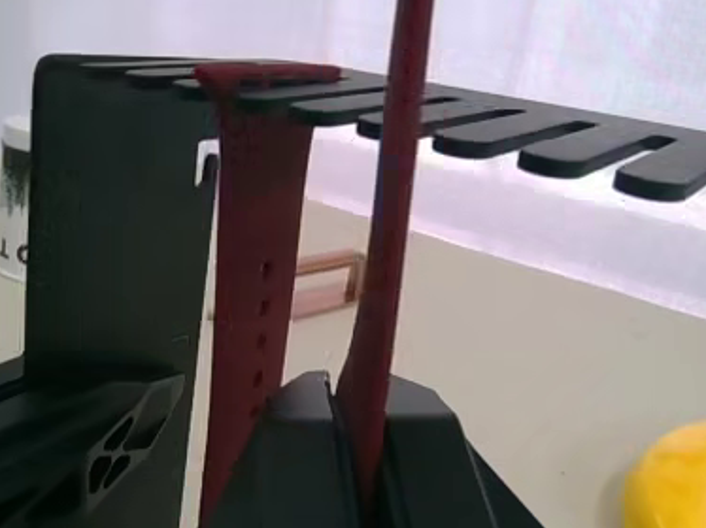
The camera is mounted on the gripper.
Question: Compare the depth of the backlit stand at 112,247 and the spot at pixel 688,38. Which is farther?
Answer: spot at pixel 688,38

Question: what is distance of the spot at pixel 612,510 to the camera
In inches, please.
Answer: 12.6

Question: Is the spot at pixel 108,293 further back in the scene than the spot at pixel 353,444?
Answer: yes

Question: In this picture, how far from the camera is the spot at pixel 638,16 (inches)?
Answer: 27.2

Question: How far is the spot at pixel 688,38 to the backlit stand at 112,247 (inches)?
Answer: 26.2

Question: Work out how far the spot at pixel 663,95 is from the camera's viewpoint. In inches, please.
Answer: 27.5

